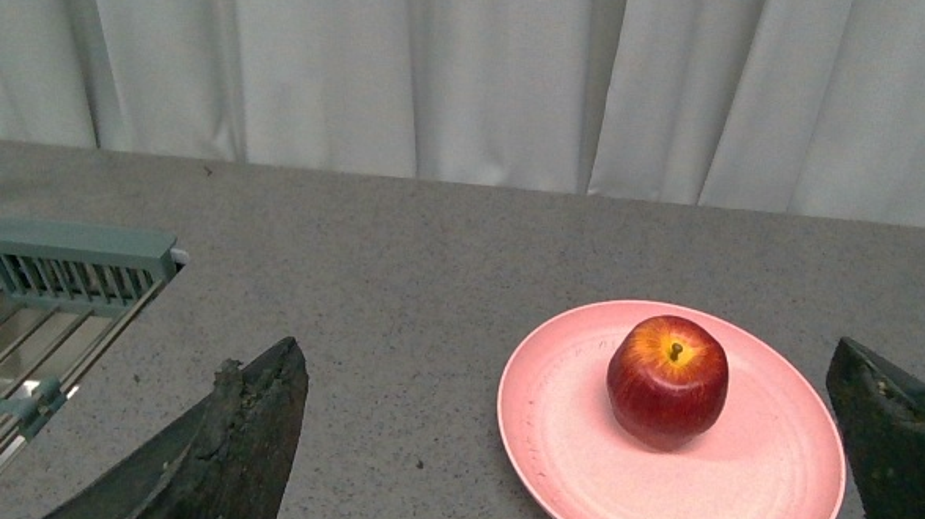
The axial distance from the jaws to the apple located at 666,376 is 8.6 in.
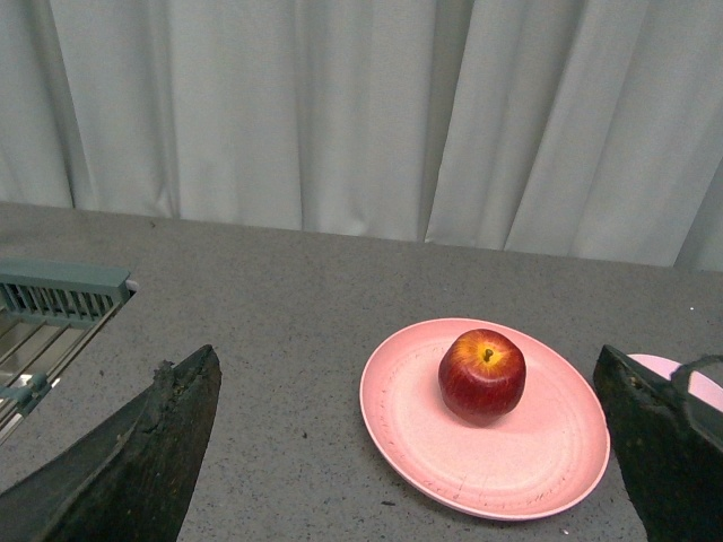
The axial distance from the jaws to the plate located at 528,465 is 7.1 in.
